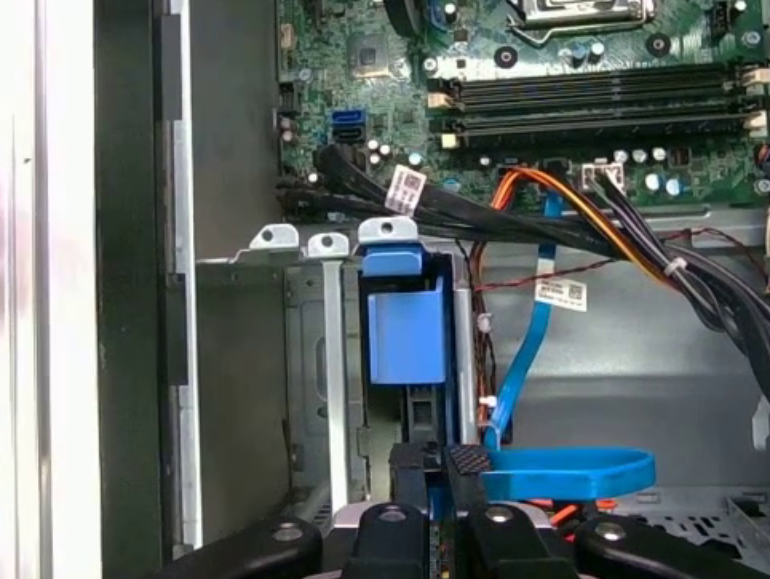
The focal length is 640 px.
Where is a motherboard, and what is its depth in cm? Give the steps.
Pixel: (499, 5)
Opposite edges: (278, 22), (764, 22)
Size in the image = 764 - 278 = 486 px
Actual size ≈ 24.8 cm
Depth = focal length · actual size / size in the image = 640 · 24.8 / 486 = 32.7 cm
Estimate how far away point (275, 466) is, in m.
0.31
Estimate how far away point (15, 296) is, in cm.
37.9
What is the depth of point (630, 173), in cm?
31.2
